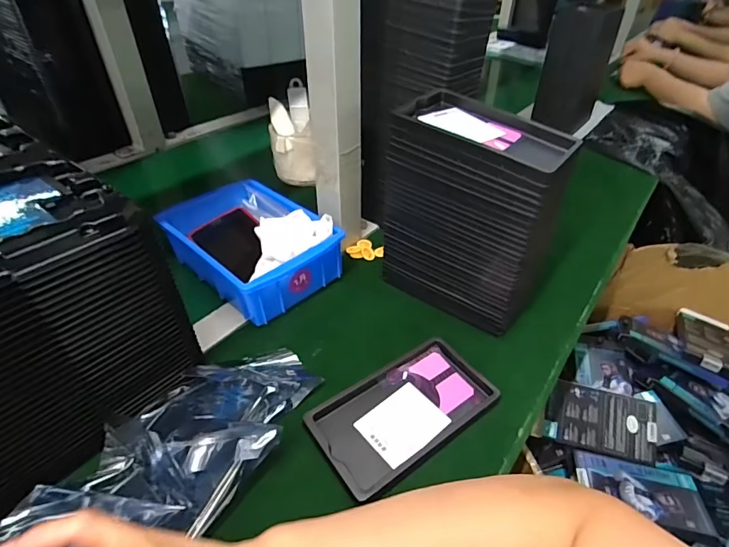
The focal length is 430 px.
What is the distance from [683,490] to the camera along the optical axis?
1.809 feet

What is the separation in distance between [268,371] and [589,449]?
1.629 feet

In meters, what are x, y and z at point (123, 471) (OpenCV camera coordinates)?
(-0.182, 0.151, 0.347)

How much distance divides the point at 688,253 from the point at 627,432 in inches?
15.84

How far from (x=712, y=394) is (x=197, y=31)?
4.228ft

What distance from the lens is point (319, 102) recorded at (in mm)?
463

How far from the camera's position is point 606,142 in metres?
0.888

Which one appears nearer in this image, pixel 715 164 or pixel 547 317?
pixel 547 317

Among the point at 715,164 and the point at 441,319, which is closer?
the point at 441,319

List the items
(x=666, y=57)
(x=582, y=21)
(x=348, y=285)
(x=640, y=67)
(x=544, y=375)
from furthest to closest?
1. (x=666, y=57)
2. (x=640, y=67)
3. (x=582, y=21)
4. (x=348, y=285)
5. (x=544, y=375)

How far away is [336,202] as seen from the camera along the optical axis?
0.528 m

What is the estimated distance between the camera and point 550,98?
0.891 m

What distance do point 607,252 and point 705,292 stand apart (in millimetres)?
483

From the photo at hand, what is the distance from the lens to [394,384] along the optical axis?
41.2 cm

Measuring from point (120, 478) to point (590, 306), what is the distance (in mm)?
497

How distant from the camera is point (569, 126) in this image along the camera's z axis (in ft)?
3.012

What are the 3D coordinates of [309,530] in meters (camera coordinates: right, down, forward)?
(-0.031, 0.153, 0.259)

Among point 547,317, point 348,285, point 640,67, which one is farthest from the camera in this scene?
point 640,67

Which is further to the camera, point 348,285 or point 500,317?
point 348,285

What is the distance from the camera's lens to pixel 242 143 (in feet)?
3.199

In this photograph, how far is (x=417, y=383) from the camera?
1.353 ft

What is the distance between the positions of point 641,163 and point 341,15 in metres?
0.696

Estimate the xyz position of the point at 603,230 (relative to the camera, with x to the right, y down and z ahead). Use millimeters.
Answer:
(366, -66, 620)
